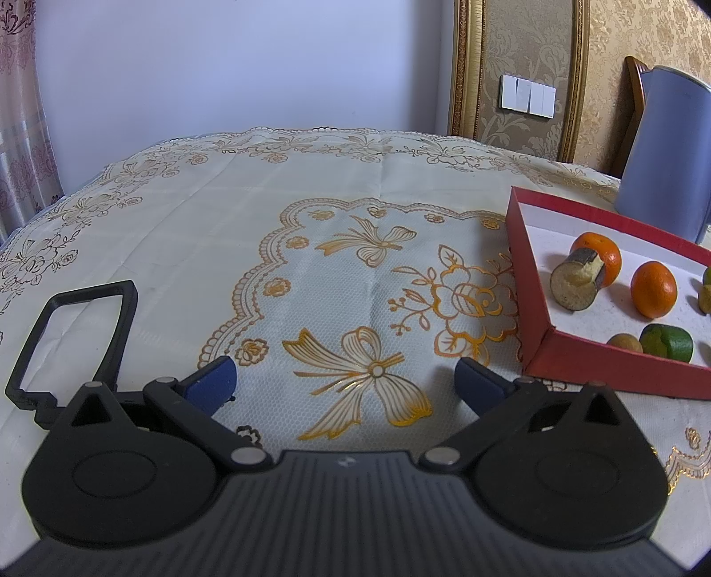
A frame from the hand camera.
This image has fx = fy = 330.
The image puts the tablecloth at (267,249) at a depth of 24.3 centimeters.
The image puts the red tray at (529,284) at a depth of 17.3 centimeters.
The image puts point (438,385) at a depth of 15.0 centimeters.
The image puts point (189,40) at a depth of 61.8 centimeters.
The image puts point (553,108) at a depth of 67.5 centimeters.
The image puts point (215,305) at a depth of 19.4 centimeters.
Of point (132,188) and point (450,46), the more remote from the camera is point (450,46).
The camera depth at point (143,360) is 15.6 centimeters.
